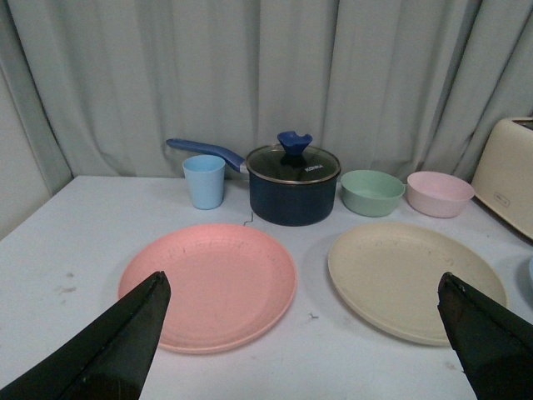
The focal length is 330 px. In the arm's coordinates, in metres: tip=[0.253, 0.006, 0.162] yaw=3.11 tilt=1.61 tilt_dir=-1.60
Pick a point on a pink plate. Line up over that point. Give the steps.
Pink plate: at (208, 283)
Spot straight below the gripper: below the image
Error right in the image ≈ -0.079 m
Error up in the image ≈ 0.271 m
Image right, in the arm's axes = (cos(yaw), sin(yaw)) = (cos(3.11), sin(3.11)) = (-1.000, 0.032)
Image up, in the arm's axes = (-sin(yaw), cos(yaw)) = (-0.032, -1.000)
Move = error right × image right + error up × image up = -0.079 × (-1.000, 0.032) + 0.271 × (-0.032, -1.000) = (0.070, -0.274) m
Goal = tip + move = (0.253, 0.006) + (0.070, -0.274) = (0.323, -0.268) m
Distance to move = √(0.070² + (-0.274)²) = 0.283 m
Lined up before the move (within 0.02 m)? 0.283 ≥ 0.02, so no
